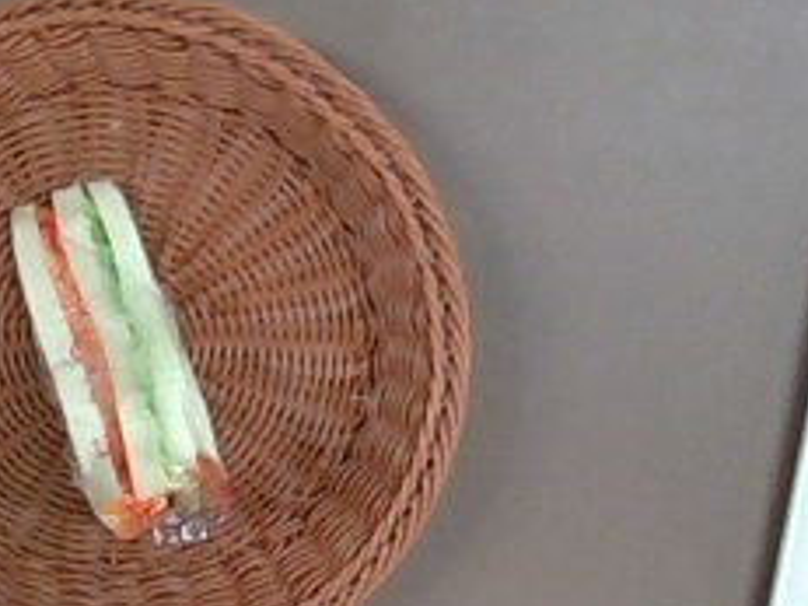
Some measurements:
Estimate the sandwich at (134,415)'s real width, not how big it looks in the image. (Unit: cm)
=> roughly 5.2 cm
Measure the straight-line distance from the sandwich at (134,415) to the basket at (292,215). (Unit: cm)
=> roughly 12.3 cm
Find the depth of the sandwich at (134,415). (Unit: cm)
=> roughly 51.2 cm
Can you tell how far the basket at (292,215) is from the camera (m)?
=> roughly 0.585 m
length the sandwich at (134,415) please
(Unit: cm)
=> roughly 15.2 cm
